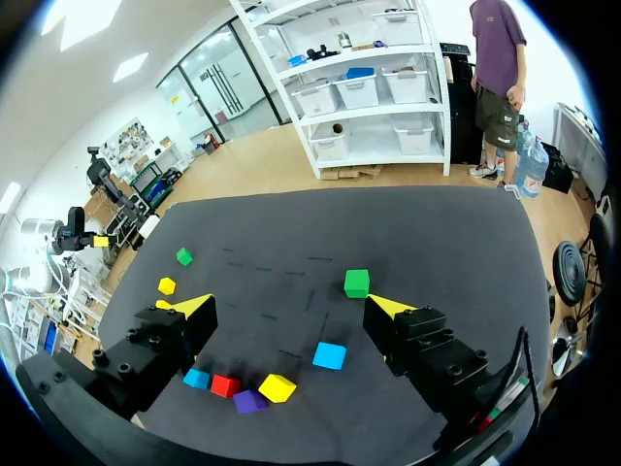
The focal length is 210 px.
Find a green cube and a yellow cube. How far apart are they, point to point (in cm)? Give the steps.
Green cube: at (356, 279), depth ≈ 25.7 cm
Yellow cube: at (277, 388), depth ≈ 19.0 cm
Gap across the image ≈ 16.3 cm
Depth gap = 25.7 − 19.0 = 6.7 cm
Total distance = √(gap across the image² + depth gap²) = √(16.3² + 6.7²) = 17.6 cm
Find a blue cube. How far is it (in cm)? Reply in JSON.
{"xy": [328, 354], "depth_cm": 20.4}
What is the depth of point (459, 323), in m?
0.18
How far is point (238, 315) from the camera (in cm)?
32.0
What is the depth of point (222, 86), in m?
2.78
